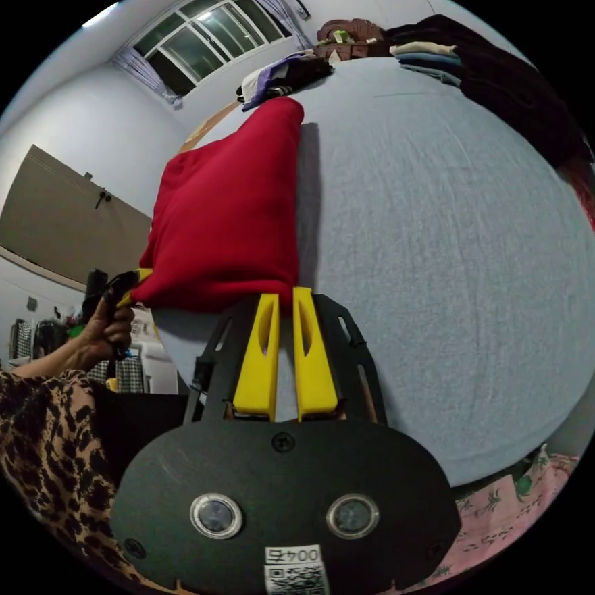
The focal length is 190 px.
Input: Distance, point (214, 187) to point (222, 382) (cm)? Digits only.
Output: 19.7
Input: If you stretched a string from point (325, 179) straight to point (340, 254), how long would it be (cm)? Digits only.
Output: 10.5
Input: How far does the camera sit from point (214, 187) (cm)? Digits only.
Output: 17.3
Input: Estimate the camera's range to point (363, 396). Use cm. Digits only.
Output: 6.2
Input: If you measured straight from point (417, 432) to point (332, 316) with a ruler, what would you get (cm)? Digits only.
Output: 10.8
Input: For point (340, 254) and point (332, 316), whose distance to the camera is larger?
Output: point (340, 254)
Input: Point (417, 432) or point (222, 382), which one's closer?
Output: point (222, 382)
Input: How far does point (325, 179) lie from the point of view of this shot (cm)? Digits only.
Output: 19.3
